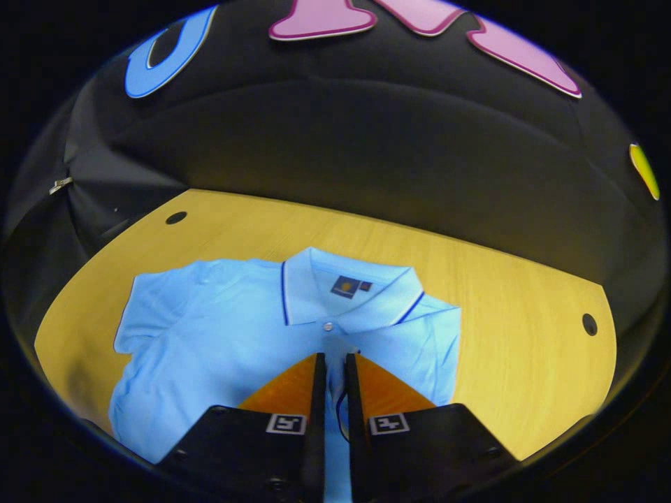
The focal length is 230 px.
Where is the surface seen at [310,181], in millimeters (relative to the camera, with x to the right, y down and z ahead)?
(-39, -126, 336)

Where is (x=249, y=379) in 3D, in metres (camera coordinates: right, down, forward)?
(-0.078, 0.131, 0.160)

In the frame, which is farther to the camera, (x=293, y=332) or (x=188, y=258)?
(x=188, y=258)

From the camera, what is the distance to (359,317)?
221 millimetres

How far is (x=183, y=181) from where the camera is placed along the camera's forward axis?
0.458 meters

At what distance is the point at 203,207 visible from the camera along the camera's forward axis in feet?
1.301

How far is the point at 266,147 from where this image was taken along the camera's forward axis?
0.962 feet

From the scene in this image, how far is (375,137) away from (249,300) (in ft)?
0.854

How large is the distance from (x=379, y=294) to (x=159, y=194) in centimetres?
65.2

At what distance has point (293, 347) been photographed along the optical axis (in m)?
0.192

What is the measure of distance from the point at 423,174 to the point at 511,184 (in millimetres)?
123

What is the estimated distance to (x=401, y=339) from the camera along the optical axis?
0.654 feet

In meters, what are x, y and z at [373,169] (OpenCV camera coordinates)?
(0.051, -0.125, 0.279)

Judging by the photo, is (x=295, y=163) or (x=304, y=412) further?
(x=295, y=163)

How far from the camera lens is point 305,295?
9.54 inches

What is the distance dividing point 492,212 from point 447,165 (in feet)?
0.349

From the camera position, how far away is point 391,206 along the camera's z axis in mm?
327

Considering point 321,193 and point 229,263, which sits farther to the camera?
point 321,193

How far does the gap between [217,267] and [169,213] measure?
0.916ft

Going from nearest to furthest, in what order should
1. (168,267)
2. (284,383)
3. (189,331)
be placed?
1. (284,383)
2. (189,331)
3. (168,267)

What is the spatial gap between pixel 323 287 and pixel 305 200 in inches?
7.81

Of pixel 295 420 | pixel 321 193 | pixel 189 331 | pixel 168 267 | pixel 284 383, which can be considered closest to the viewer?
pixel 295 420

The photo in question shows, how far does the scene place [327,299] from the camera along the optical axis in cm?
24.1
